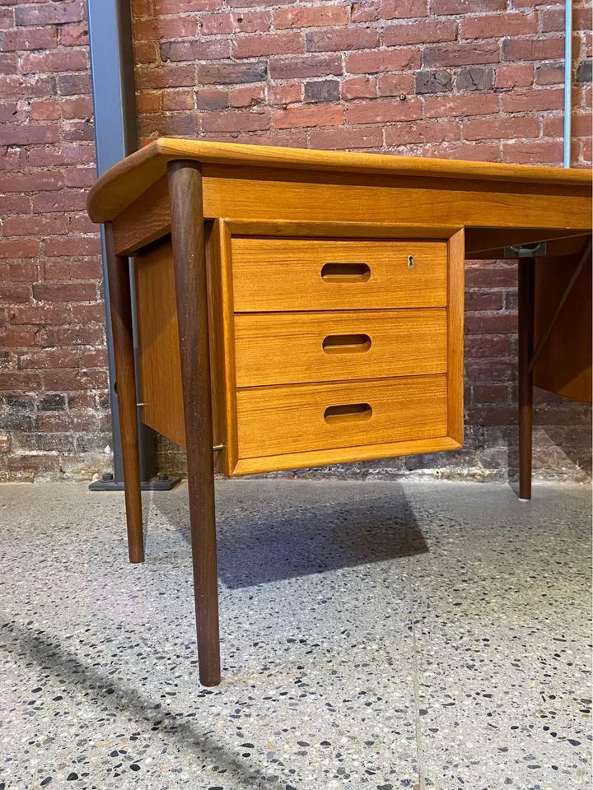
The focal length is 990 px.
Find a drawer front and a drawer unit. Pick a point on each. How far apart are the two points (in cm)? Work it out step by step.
Drawer front: at (338, 345), depth ≈ 157.6 cm
Drawer unit: at (314, 348), depth ≈ 153.5 cm
Difference across the image ≈ 4.1 cm
Depth difference = 157.6 − 153.5 = 4.1 cm
Distance = √(difference across the image² + depth difference²) = √(4.1² + 4.1²) = 5.8 cm
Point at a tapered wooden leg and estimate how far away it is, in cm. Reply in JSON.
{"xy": [197, 404], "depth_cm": 147.4}
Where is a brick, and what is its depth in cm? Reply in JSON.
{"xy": [422, 132], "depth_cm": 234.6}
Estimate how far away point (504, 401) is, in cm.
241.5
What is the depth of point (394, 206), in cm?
155.3
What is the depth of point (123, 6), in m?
2.323
